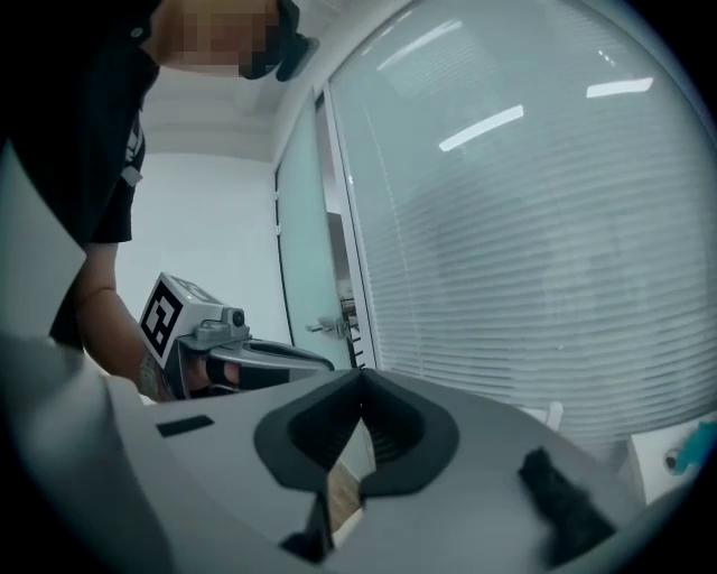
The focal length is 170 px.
Given pixel (444, 144) and pixel (400, 130), return the one farther from the camera. Answer: Pixel (400, 130)
Can you estimate how far pixel (444, 144) is from pixel (400, 130)? A rough figure will do. Answer: 17 centimeters
Depth reading at pixel (506, 308)? A rough figure will do. Answer: 26 centimeters
What depth would a depth sensor at the camera report for pixel (279, 260)? A rough figure will do. Answer: 139 centimeters
What's the depth of pixel (408, 228) in this frame? A rough figure will do. Answer: 43 centimeters
Quick one: pixel (369, 213) nearer the lens than pixel (320, 187)? Answer: Yep
